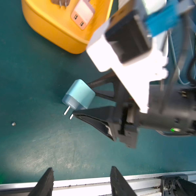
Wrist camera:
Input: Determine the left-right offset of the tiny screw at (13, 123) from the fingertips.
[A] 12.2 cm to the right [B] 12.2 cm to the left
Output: [B]
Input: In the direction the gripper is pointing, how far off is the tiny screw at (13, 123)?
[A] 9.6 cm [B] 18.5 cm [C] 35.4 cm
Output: [A]
